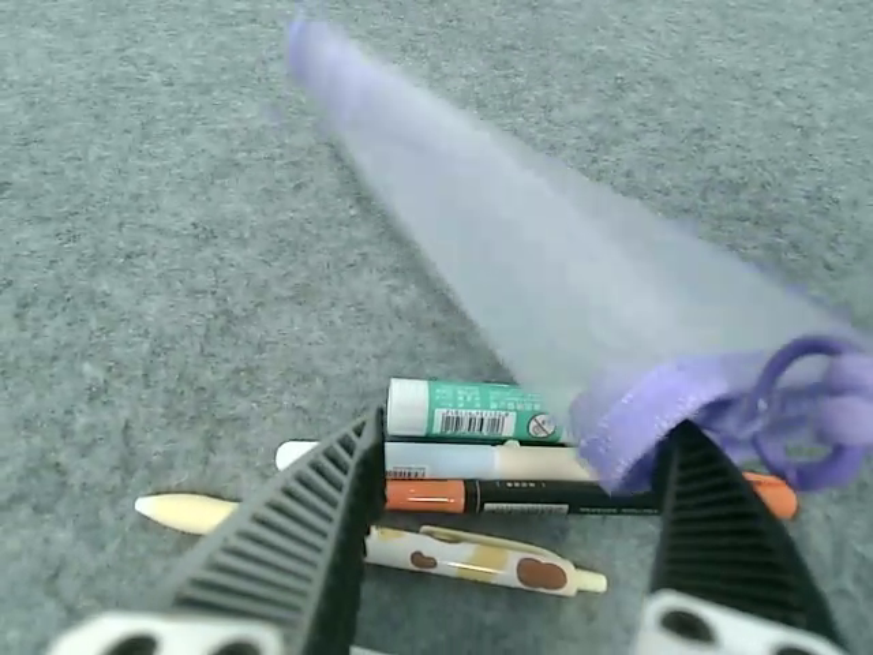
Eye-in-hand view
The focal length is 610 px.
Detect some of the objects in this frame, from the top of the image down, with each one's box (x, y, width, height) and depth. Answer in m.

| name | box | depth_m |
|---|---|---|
| green glue stick | [386, 378, 184, 67] | 0.210 |
| white patterned pen | [135, 494, 472, 102] | 0.188 |

